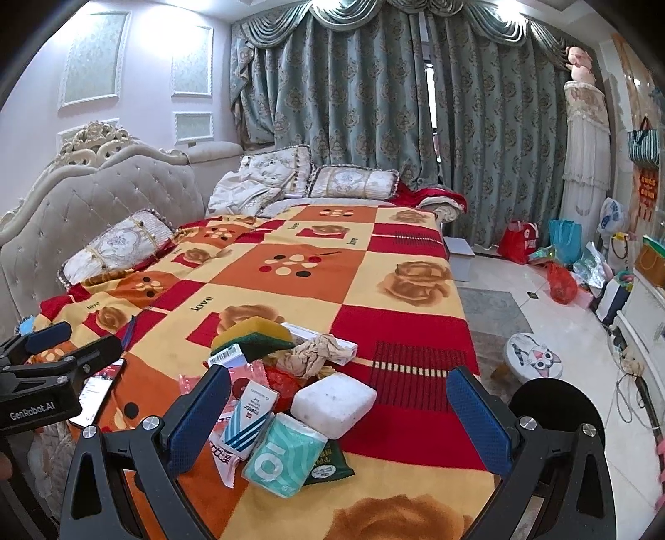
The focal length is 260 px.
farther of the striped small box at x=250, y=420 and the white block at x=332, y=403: the white block
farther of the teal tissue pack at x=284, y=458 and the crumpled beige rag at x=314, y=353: the crumpled beige rag
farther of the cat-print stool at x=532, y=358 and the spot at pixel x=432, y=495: the cat-print stool at x=532, y=358
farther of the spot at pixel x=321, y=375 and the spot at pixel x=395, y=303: the spot at pixel x=395, y=303
